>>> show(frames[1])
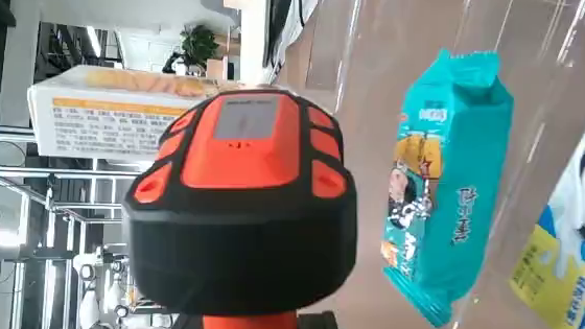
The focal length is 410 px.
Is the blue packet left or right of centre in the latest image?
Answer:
right
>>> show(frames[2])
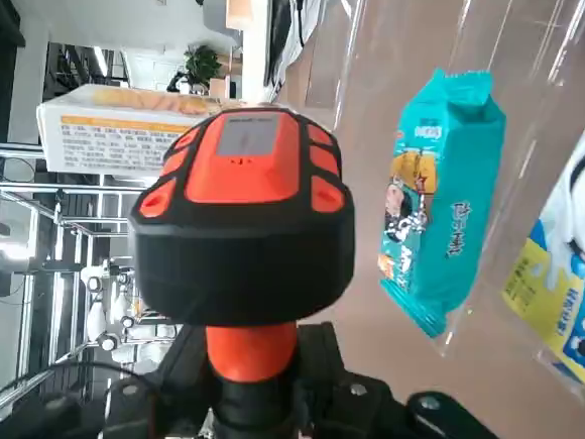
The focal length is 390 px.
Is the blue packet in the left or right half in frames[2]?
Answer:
right
